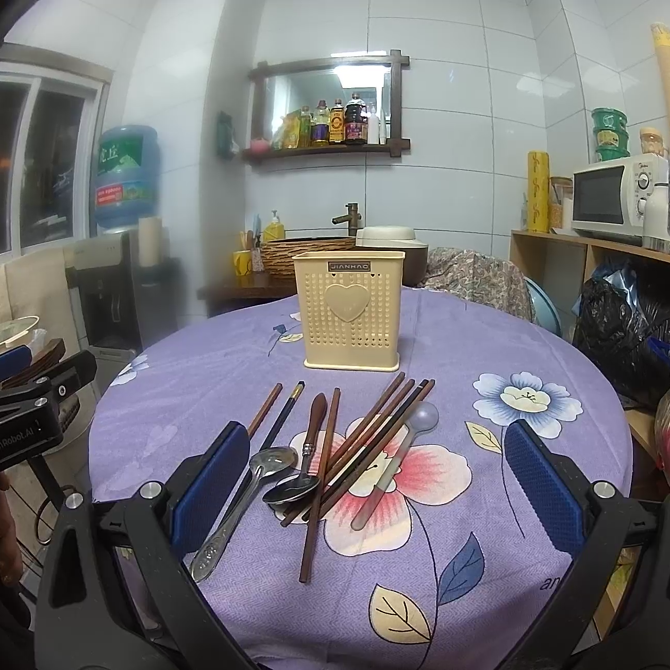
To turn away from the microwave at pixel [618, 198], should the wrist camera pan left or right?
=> Left.
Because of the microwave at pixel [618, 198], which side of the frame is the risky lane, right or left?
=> Right.
